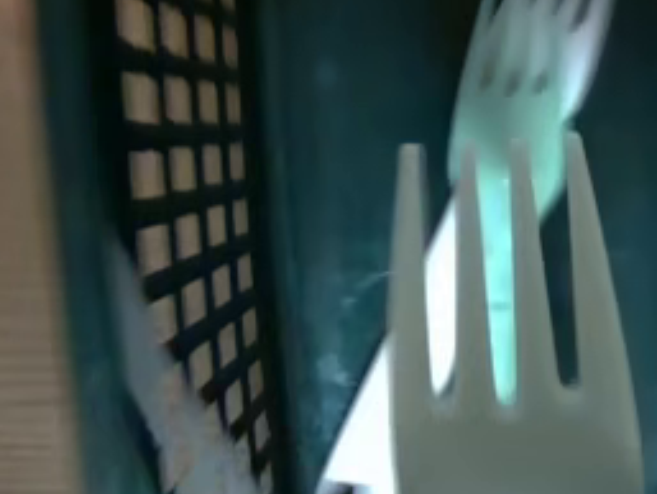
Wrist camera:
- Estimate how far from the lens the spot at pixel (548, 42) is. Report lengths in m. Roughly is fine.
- The camera is 0.19 metres from the spot at pixel (548, 42).
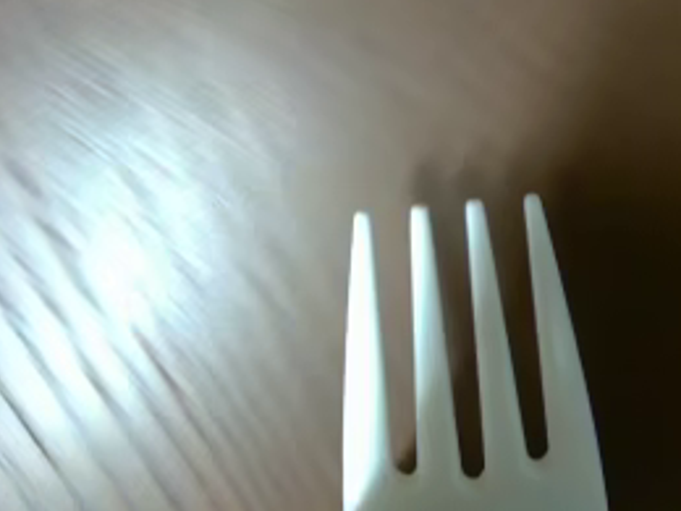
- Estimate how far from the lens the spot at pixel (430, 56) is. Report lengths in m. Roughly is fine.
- The camera is 0.08 metres from the spot at pixel (430, 56).
